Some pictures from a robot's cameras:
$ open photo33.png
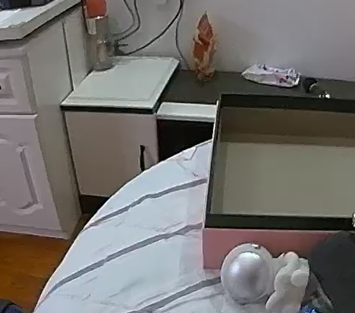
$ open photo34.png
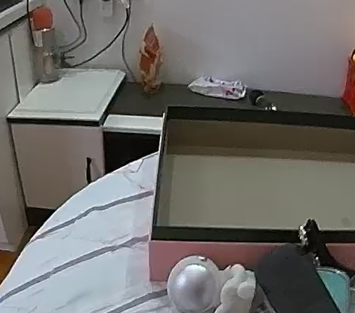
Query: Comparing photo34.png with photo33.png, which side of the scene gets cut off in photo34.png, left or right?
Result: Left
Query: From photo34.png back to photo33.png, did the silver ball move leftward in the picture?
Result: No
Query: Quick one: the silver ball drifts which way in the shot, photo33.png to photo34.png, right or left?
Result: Left
